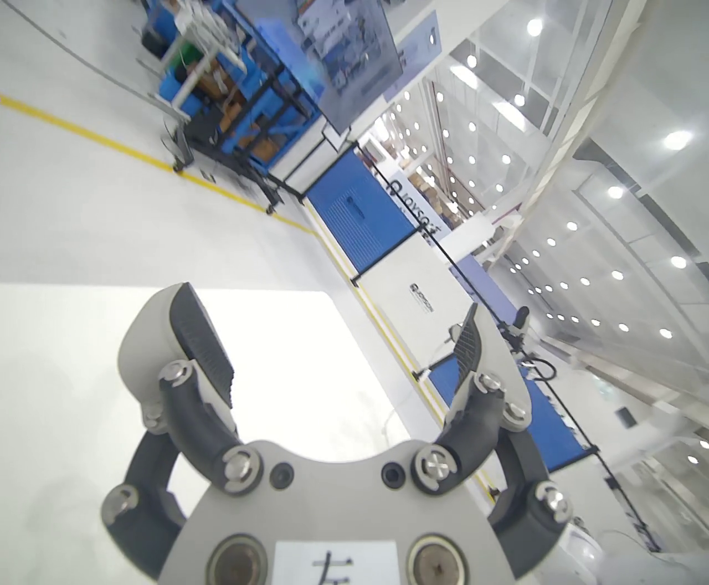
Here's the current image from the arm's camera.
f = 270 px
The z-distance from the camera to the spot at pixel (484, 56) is 6.59m.
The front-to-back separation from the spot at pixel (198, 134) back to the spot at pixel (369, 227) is 1.29m.
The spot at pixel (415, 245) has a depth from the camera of 3.14m.
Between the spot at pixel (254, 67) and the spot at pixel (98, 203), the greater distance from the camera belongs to the spot at pixel (254, 67).
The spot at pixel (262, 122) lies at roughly 2.62m from the camera.
